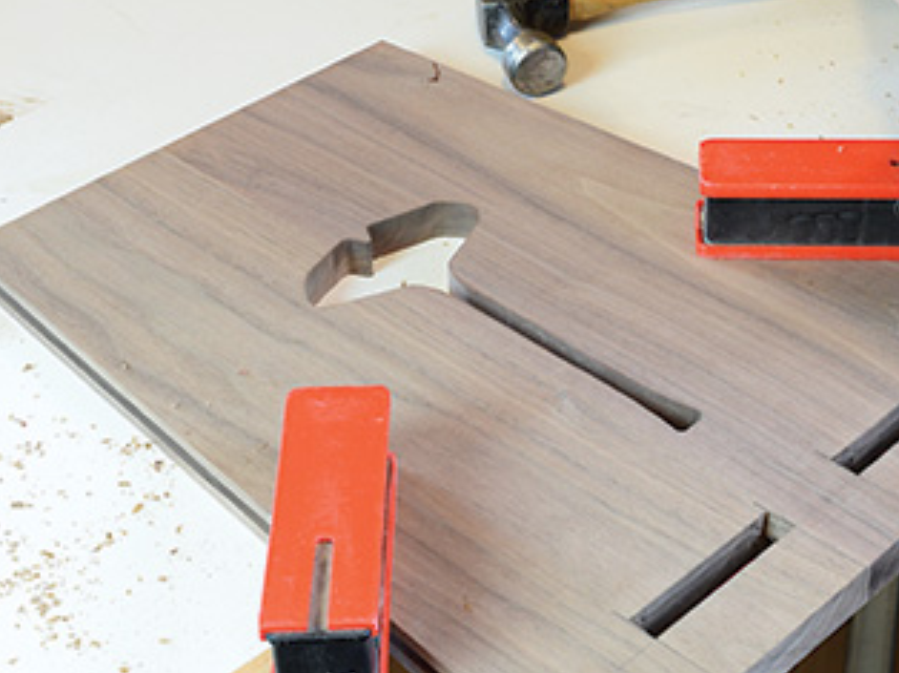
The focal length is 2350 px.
Question: How do the red bar clamp located at x=831, y=199 and the orange clamp body located at x=330, y=551 compare, which is closer to the camera? Answer in a sentence.
Answer: The orange clamp body is the nearer one.

Question: Tell me how far into the scene the curved decorative cutout located at x=430, y=267 sits, measured from the camera. Tell me briefly.
Answer: Depth: 105.0 cm.

Question: In the actual world, the red bar clamp located at x=831, y=199 is how far from the spot at pixel x=21, y=522? Tell me briefly.
Answer: Just about 36.1 cm.

Question: Check if the spot at pixel x=803, y=282 is closer to camera than the spot at pixel x=668, y=101. Return a boolean.
Answer: true

Question: How far into the scene is the spot at pixel x=21, y=522, counting from the camera? Tell me briefly.
Answer: 90.5 cm from the camera.

Question: What's the depth of the spot at pixel x=198, y=75 in this frame? Tell me briefly.
Answer: Depth: 118.5 cm.

